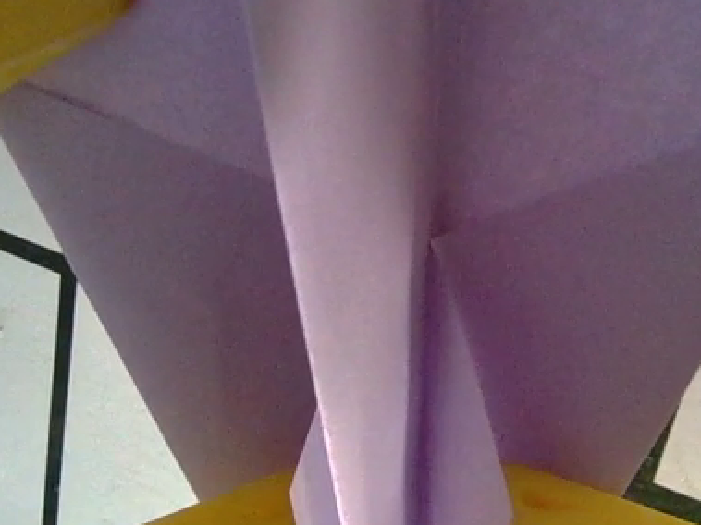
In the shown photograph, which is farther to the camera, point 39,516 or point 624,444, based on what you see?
point 39,516

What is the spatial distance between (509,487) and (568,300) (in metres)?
0.023

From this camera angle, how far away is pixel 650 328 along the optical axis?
0.283 feet

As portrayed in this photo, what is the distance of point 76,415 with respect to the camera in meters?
0.140

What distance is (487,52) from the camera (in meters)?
0.085

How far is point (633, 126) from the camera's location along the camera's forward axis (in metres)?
0.081

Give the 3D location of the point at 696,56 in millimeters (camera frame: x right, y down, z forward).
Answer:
(38, -23, 78)

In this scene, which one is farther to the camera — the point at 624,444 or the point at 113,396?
the point at 113,396

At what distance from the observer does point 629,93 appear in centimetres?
8.1

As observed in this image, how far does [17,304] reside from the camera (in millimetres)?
141

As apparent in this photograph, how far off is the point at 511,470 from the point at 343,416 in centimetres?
2.1

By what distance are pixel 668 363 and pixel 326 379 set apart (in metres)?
0.042

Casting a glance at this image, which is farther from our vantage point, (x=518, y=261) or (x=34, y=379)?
(x=34, y=379)

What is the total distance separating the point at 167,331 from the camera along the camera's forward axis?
0.109m

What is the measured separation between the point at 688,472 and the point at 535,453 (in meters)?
0.020

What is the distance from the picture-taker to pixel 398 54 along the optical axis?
8.3cm

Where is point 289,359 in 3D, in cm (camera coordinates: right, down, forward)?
(-0.8, 1.3, 10.0)

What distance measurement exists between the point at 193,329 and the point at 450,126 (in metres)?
0.047

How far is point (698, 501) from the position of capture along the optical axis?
93 mm

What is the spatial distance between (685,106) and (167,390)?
83 millimetres

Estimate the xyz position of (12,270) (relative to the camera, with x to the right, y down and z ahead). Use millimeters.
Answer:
(-64, 1, 140)
